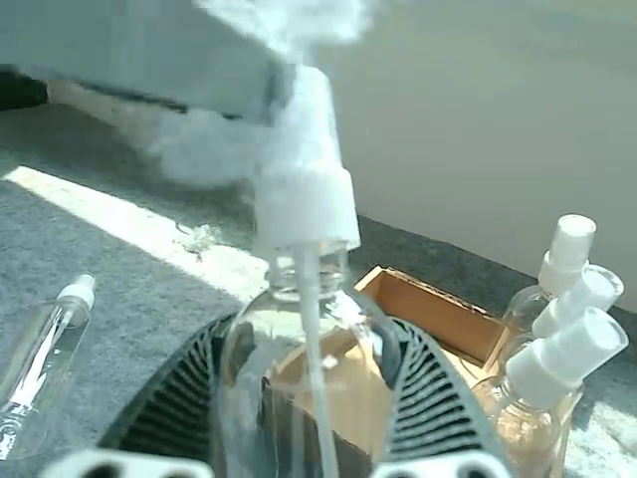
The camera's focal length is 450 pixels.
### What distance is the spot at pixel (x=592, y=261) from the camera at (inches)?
about 17.1 in

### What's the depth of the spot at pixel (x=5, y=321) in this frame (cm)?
about 30.8 cm

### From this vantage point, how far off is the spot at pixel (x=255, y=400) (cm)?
about 9.8 cm

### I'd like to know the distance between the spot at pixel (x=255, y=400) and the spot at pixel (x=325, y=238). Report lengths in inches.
about 1.5 in

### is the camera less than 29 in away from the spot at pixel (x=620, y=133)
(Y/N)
Y

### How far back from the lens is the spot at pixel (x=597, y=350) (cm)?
about 16.1 cm

